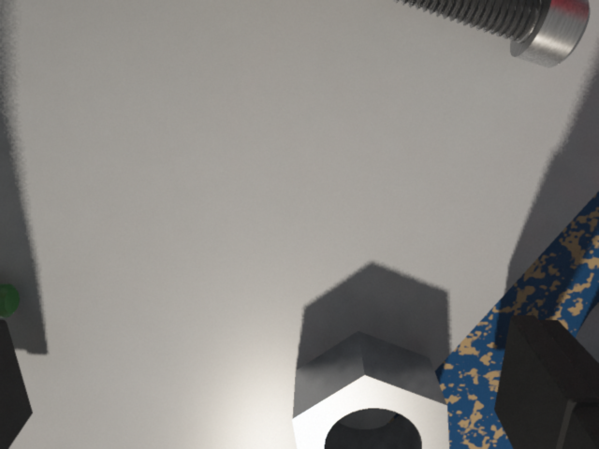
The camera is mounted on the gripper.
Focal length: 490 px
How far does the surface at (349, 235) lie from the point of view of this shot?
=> 4.2 inches
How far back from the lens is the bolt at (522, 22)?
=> 3.3 inches
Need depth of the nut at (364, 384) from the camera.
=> 3.9 inches
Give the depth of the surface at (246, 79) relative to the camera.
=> 3.8 inches
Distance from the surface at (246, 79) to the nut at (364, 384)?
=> 2.6 inches
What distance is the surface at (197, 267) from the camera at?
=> 4.4 inches
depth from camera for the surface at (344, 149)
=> 4.0 inches
